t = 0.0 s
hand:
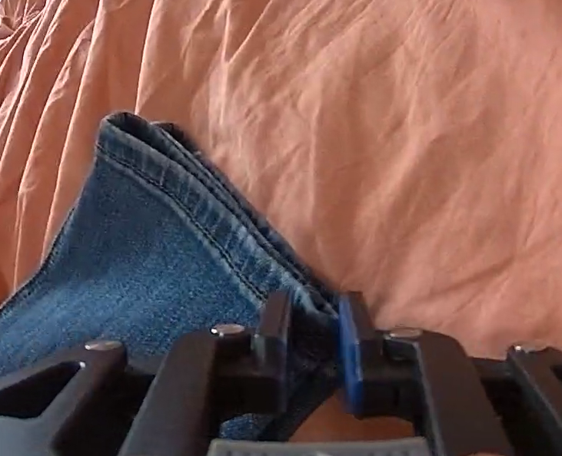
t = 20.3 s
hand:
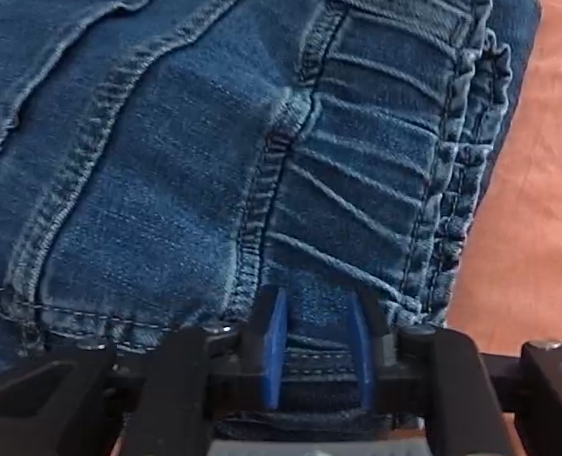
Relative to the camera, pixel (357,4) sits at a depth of 0.172 m.
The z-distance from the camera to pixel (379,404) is 0.089 m.
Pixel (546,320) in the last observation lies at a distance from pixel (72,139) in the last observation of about 0.143 m.
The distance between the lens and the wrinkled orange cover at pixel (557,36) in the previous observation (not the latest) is 0.148 m.
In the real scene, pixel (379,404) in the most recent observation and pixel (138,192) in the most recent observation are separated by 0.089 m, point to point.
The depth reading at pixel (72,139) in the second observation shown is 0.157 m.
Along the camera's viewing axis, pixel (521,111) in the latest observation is 0.183 m out.
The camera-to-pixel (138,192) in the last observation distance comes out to 0.149 m.
